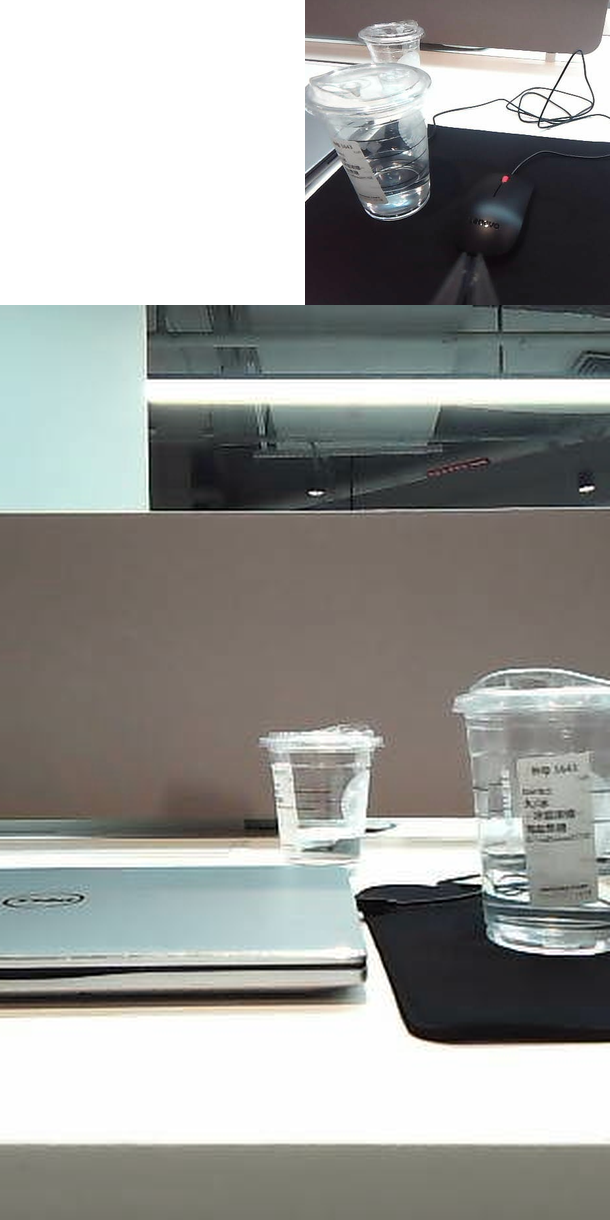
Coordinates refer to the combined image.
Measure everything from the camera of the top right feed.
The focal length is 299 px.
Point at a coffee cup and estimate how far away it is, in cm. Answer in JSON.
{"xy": [379, 138], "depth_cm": 23.1}
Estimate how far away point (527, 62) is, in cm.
67.4
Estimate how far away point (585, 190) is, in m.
0.325
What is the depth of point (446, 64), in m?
0.662
